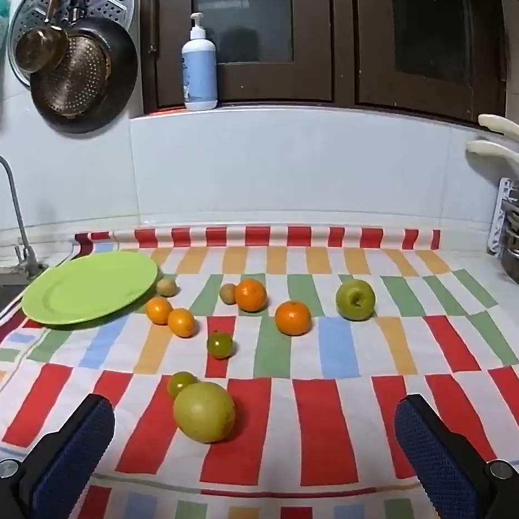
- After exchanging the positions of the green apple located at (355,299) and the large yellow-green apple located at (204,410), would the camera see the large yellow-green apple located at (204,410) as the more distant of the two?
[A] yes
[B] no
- [A] yes
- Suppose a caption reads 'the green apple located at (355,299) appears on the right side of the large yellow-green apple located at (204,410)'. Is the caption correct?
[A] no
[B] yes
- [B] yes
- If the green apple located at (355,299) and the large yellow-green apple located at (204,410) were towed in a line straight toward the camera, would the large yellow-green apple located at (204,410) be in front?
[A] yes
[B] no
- [A] yes
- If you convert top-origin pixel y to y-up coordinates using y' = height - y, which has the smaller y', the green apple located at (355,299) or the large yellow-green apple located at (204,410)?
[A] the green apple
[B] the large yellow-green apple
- [B] the large yellow-green apple
